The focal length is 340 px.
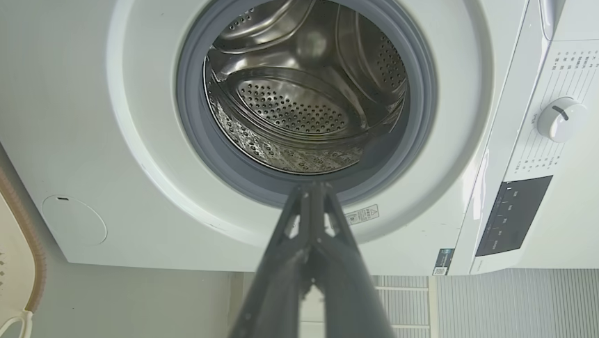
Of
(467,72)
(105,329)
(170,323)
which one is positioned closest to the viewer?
(467,72)

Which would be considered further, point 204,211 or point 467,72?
point 204,211

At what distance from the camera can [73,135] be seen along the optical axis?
1.632 ft

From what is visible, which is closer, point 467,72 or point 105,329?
point 467,72

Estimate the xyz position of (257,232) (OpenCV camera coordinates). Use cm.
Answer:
(-7.2, 10.7, 58.0)

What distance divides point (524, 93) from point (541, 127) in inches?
2.25

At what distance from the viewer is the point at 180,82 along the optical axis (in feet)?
1.49

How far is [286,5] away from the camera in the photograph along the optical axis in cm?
73.0

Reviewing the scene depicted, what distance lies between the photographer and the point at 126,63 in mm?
445

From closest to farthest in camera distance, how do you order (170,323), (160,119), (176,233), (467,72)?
1. (467,72)
2. (160,119)
3. (176,233)
4. (170,323)

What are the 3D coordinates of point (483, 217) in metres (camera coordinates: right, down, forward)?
(0.286, 0.076, 0.514)

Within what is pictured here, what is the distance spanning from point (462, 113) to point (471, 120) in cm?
1.5

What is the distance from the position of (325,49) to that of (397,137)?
1.315 ft

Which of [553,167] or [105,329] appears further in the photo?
[105,329]

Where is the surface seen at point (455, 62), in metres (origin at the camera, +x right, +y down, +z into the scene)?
(0.189, -0.130, 0.403)

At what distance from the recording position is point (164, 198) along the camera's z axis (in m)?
0.54

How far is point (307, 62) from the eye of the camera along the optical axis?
0.81 m

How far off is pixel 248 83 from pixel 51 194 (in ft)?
1.54

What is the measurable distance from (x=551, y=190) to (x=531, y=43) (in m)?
0.25

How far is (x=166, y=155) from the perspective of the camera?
1.689 ft

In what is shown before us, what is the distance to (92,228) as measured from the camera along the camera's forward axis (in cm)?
59.3

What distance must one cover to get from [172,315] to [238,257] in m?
0.69

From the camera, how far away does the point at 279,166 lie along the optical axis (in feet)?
1.90
